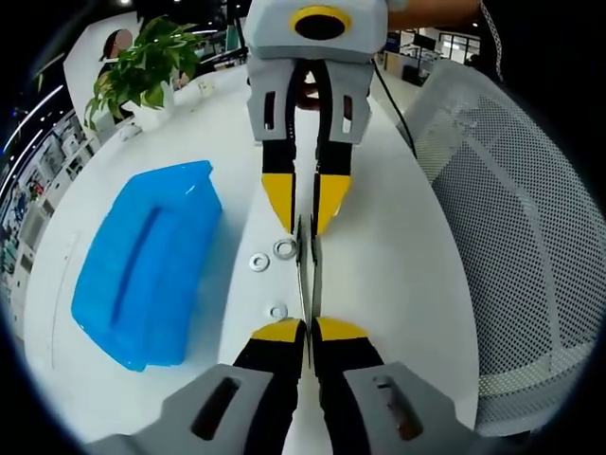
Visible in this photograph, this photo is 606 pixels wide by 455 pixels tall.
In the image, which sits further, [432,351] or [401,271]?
[401,271]

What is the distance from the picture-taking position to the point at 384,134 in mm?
262

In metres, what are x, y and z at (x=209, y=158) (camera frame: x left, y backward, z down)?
(0.139, -0.247, -0.099)

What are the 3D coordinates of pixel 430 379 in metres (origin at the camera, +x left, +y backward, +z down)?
(-0.084, -0.088, 0.104)

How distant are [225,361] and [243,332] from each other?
0.086ft

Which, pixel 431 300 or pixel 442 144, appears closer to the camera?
pixel 431 300

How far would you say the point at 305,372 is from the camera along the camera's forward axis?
0.103 meters

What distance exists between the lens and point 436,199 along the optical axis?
7.14 inches

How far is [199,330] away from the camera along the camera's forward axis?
118mm

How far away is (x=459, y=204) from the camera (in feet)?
0.666

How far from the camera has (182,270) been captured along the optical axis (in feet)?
0.389

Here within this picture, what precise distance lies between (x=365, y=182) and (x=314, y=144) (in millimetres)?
93

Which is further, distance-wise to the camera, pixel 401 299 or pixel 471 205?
pixel 471 205

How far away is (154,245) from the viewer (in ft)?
0.526

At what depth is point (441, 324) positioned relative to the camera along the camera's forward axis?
11.1cm

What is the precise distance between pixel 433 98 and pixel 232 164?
310 millimetres

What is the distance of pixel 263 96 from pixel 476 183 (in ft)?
0.823

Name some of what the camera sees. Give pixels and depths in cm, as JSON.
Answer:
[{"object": "tweezers", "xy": [306, 276], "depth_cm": 14.3}, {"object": "washers", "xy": [283, 249], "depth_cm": 15.7}]
